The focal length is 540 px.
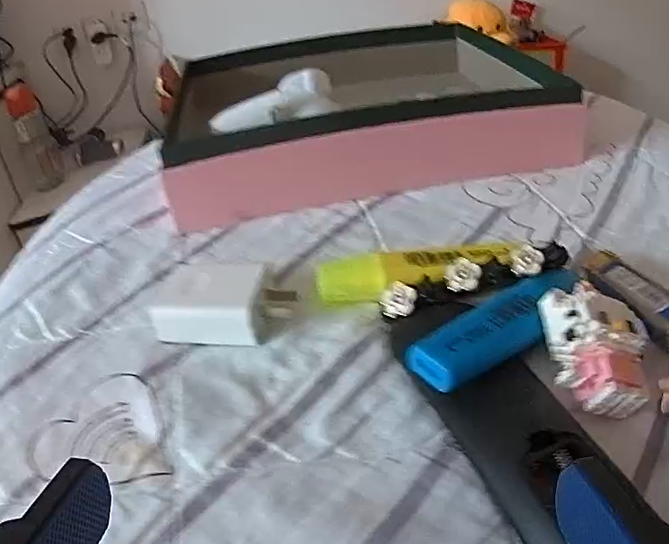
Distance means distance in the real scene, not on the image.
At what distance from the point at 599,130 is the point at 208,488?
39.1 centimetres

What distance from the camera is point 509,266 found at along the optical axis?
0.238 metres

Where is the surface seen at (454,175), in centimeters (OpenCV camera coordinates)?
(7.8, -6.3, 34.2)

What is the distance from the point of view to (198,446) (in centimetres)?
19.5

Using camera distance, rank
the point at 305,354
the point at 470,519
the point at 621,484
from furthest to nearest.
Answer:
1. the point at 305,354
2. the point at 470,519
3. the point at 621,484

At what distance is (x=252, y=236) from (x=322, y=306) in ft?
0.267

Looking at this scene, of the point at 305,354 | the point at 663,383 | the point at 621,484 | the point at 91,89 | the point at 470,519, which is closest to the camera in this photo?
the point at 621,484

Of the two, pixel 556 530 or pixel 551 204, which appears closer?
pixel 556 530

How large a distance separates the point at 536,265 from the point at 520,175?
0.434ft

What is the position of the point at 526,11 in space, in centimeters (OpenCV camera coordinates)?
(54.5, -74.9, 135.0)

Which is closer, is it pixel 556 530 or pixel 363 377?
pixel 556 530

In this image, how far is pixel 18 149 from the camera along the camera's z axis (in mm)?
1090

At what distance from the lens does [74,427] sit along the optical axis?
0.208m

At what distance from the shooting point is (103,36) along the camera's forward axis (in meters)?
1.223

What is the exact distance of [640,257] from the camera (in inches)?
10.13

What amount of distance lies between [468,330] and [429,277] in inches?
1.83

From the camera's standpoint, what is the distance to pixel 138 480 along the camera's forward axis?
0.184 meters

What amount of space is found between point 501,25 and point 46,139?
1.131 m

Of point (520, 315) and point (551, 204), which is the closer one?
point (520, 315)

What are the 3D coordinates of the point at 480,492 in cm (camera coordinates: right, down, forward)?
(5.0, 7.4, 16.7)

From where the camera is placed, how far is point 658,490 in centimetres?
15.3

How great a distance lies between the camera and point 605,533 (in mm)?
81
